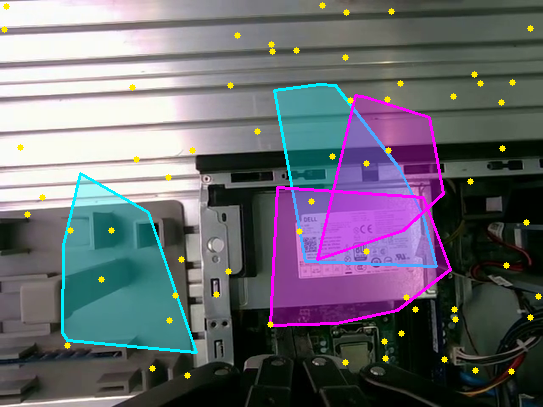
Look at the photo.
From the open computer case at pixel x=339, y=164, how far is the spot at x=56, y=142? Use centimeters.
approximately 33.4 cm
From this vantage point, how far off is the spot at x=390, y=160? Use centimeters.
approximately 21.5 cm
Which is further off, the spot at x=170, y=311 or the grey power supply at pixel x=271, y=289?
the spot at x=170, y=311
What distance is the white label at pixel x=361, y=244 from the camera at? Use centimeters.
approximately 22.4 cm
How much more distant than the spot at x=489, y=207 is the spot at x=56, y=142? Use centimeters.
approximately 14.6 cm
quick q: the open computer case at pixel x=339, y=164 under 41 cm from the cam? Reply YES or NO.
YES
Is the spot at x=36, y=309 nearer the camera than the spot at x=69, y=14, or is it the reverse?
the spot at x=36, y=309
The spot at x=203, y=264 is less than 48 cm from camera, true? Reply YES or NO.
YES
